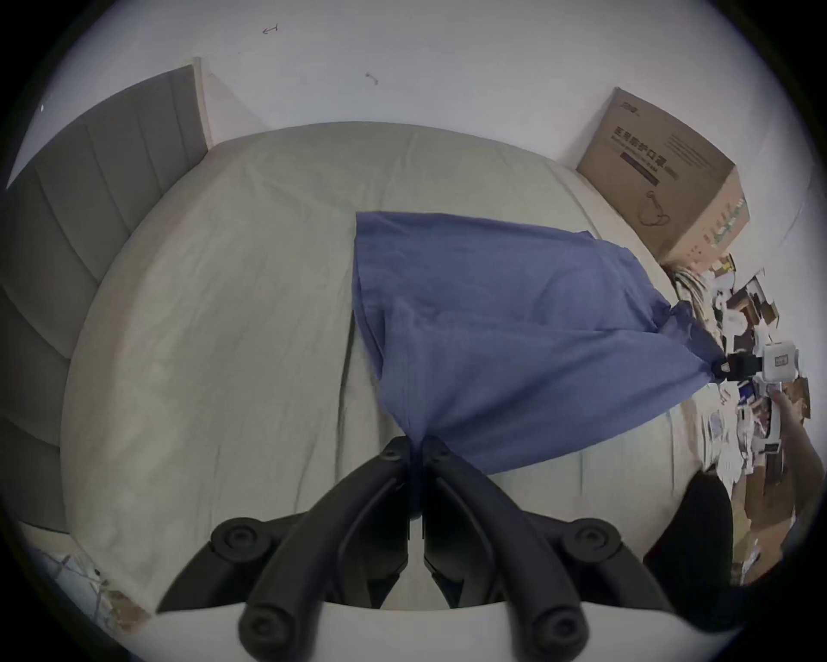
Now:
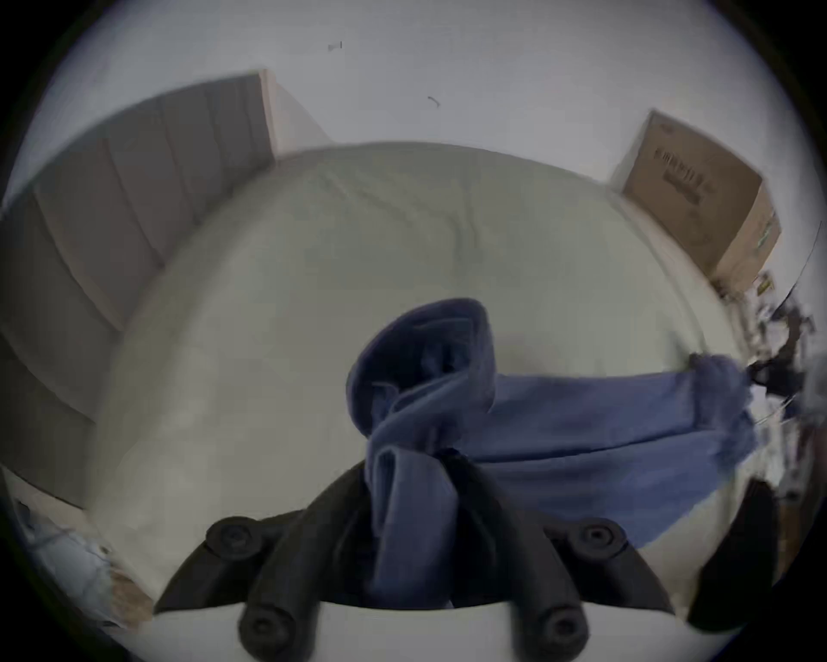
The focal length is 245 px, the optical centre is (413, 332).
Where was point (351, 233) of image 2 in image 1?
[254, 235]
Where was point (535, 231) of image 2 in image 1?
[455, 215]
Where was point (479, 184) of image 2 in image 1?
[404, 165]
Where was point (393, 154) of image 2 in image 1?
[323, 138]
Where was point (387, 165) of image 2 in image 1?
[312, 151]
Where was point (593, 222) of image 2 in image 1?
[531, 201]
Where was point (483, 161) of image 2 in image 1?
[418, 140]
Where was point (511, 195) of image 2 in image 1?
[437, 176]
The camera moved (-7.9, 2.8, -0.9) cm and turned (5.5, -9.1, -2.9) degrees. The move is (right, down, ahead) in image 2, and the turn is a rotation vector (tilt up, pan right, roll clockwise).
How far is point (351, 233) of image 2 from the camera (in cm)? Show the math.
In image 1: (254, 235)
Lens distortion: too large to triangulate
Depth ≈ 34.0 cm
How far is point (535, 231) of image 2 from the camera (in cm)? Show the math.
In image 1: (455, 215)
Lens distortion: too large to triangulate
Depth ≈ 37.1 cm
